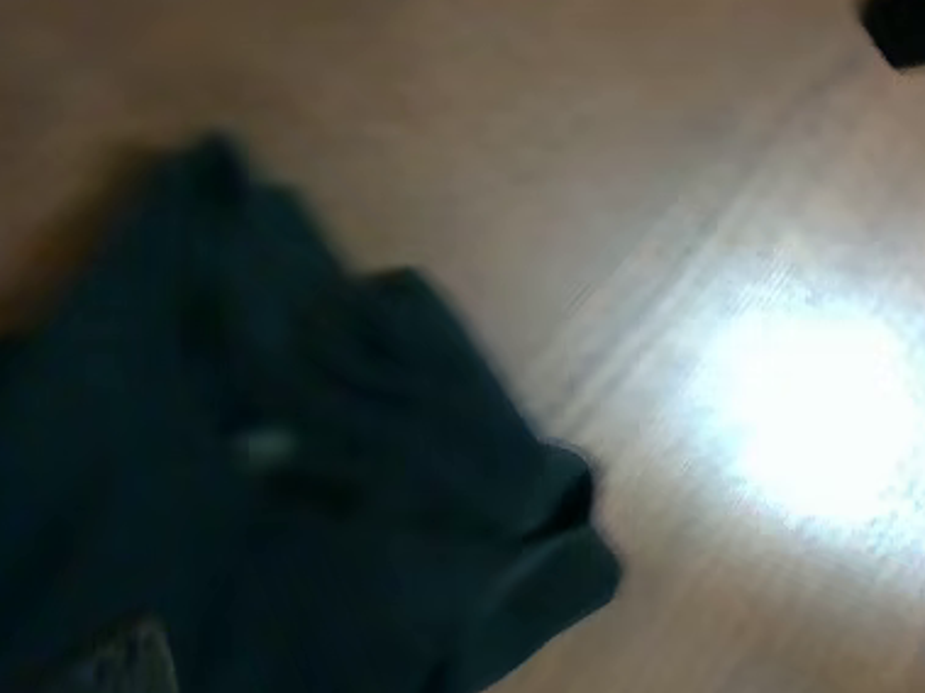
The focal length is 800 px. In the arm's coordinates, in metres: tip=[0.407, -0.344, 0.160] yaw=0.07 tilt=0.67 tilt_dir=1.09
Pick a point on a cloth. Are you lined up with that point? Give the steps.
Cloth: at (245, 462)
Where the gripper would land, going straight down: (360, 527)
Error right in the picture ~ -0.034 m
Error up in the picture ~ 0.019 m
Picture right, in the arm's axes = (cos(yaw), sin(yaw)) = (cos(0.07), sin(0.07)) = (0.998, 0.070)
Picture up, in the arm's axes = (-sin(yaw), cos(yaw)) = (-0.070, 0.998)
Move = error right * picture right + error up * picture up = -0.034 * (0.998, 0.070) + 0.019 * (-0.070, 0.998) = (-0.035, 0.017) m
Goal = tip + move = (0.407, -0.344) + (-0.035, 0.017) = (0.372, -0.327) m
Distance to move = sqrt((-0.035)**2 + 0.017**2) = 0.039 m
Lined up (within 0.02 m)? 0.039 >= 0.02, so no
